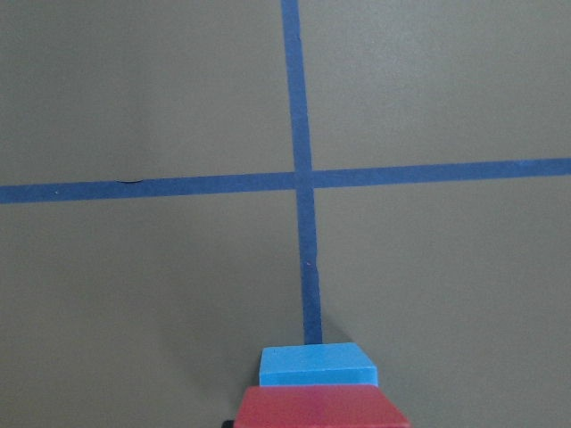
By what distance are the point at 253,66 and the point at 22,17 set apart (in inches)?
5.38

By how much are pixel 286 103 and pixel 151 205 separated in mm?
95

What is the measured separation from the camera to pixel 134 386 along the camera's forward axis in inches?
8.67

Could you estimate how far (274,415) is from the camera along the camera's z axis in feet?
0.452

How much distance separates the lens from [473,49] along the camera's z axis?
239 millimetres

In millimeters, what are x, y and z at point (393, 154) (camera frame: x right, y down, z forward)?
(61, -34, 233)

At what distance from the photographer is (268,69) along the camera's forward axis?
237mm

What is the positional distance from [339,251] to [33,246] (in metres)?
0.168

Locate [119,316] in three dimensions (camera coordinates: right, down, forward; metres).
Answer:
(-0.089, 0.054, 0.223)

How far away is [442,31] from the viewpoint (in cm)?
24.0

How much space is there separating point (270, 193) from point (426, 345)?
0.389ft

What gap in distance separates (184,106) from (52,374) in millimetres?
162

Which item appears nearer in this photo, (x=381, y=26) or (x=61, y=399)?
(x=61, y=399)

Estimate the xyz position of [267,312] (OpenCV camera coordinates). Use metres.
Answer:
(-0.010, 0.053, 0.225)

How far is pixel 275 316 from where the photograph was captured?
0.224 metres

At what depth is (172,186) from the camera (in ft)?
0.755

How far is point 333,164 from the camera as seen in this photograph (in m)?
0.232

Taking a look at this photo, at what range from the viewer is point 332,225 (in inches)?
9.03

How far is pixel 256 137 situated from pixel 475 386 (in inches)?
7.12
